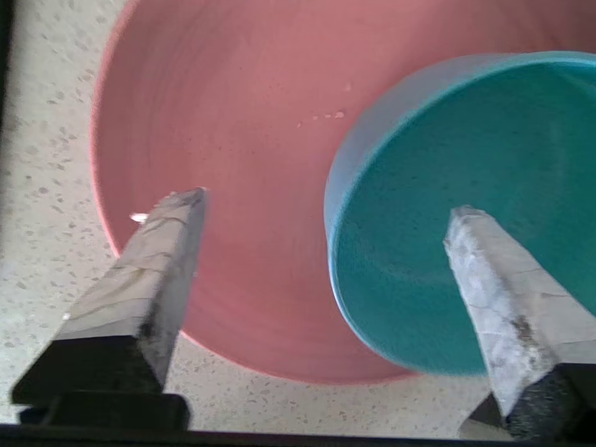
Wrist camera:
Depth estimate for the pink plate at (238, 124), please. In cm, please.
approx. 16.6 centimetres
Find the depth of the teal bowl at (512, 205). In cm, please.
approx. 18.0 centimetres
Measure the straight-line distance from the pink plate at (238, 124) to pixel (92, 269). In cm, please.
approx. 10.9 centimetres
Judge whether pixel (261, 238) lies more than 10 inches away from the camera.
no
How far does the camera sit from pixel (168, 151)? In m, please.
approx. 0.160 metres
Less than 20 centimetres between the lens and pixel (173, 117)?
yes
